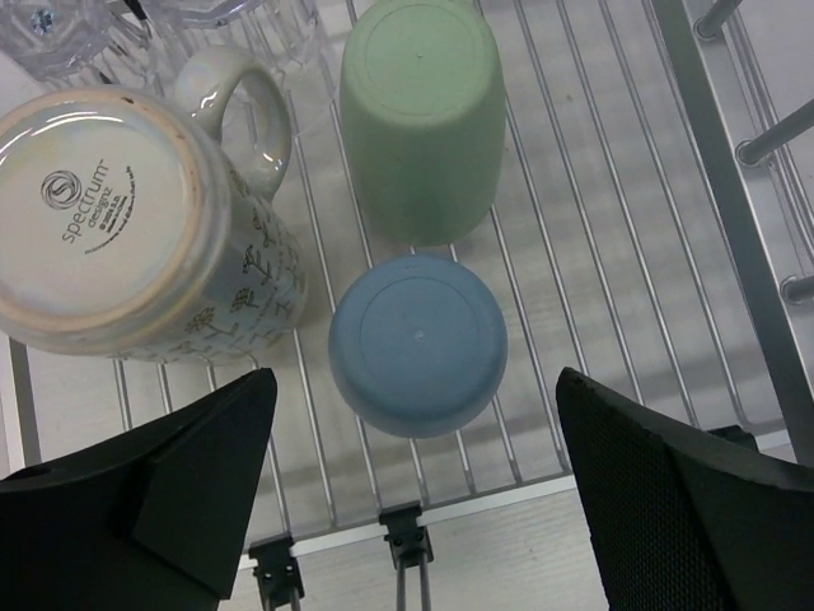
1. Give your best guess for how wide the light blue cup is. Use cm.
5.6
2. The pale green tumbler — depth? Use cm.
16.5
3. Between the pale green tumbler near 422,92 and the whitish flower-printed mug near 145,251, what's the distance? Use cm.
10.1
